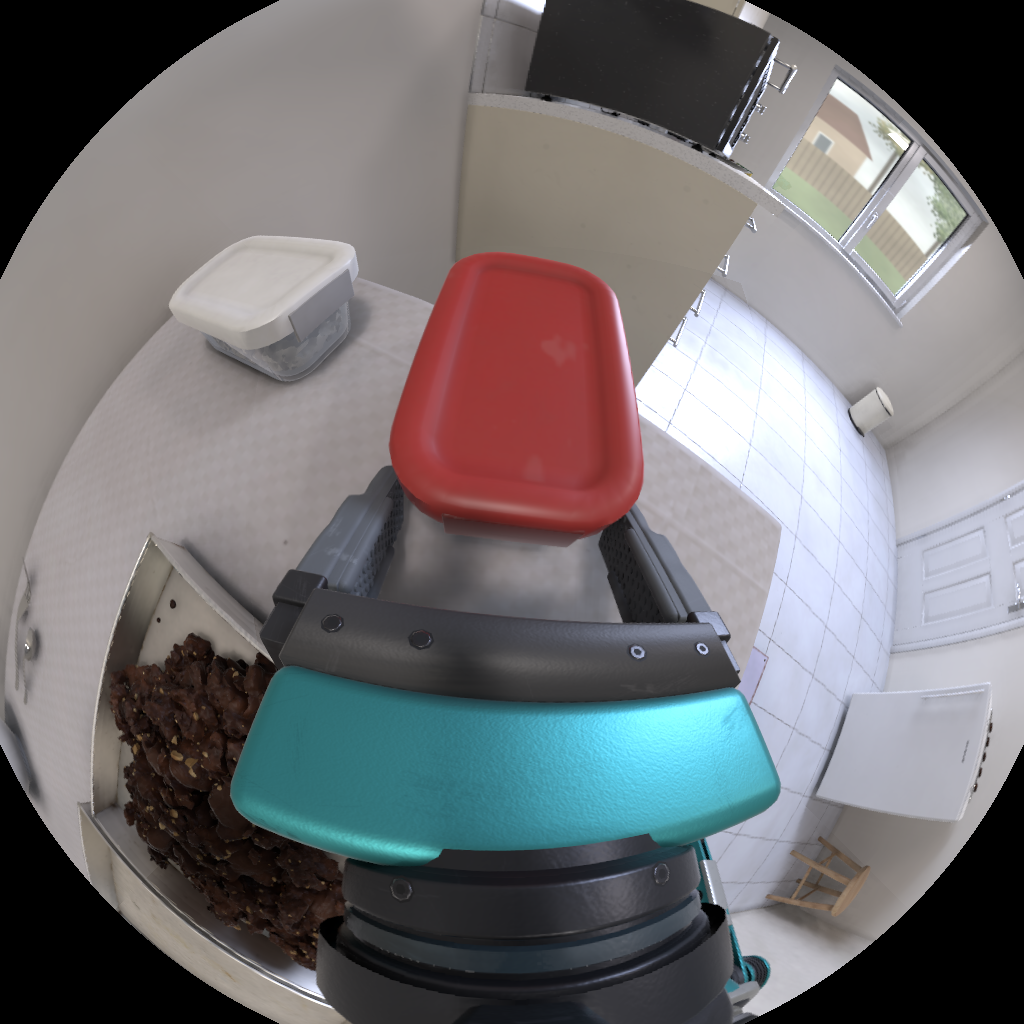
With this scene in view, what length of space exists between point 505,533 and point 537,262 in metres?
0.16

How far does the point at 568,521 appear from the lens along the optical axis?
4.39 inches

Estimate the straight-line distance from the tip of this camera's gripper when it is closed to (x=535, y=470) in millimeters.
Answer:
37

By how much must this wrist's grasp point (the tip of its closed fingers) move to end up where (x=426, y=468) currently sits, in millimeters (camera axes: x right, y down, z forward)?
(-27, -13, -43)

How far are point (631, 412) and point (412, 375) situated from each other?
0.09 m

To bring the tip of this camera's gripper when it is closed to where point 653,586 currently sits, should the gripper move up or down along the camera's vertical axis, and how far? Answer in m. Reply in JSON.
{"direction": "down", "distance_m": 0.026}

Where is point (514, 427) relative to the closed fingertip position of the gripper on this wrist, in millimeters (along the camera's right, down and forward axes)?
(3, -30, -29)

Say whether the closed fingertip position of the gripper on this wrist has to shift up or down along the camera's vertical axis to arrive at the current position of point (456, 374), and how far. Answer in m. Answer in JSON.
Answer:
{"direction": "up", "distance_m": 0.054}

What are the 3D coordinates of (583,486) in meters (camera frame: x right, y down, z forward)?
(0.026, -0.009, 0.121)

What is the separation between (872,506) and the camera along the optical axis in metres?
1.38

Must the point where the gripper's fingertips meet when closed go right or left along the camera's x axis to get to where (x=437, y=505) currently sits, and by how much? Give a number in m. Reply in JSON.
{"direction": "left", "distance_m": 0.022}

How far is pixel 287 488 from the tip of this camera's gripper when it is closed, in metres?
0.13

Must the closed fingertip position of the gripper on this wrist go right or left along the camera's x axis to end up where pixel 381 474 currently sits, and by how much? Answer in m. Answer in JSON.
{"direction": "left", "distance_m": 0.051}

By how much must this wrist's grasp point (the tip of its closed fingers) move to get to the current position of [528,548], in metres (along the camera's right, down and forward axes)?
(0.011, 0.021, 0.023)

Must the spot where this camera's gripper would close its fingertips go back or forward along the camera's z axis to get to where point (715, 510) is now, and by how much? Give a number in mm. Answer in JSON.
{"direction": "forward", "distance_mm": 50}

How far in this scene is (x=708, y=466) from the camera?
0.706 ft

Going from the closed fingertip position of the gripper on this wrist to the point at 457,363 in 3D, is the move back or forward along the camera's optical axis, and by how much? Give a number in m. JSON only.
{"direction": "back", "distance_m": 0.022}

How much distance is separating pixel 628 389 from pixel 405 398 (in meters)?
0.09

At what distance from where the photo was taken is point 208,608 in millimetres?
134

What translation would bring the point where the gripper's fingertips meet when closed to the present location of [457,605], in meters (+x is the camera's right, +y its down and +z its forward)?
(-0.025, 0.048, 0.008)
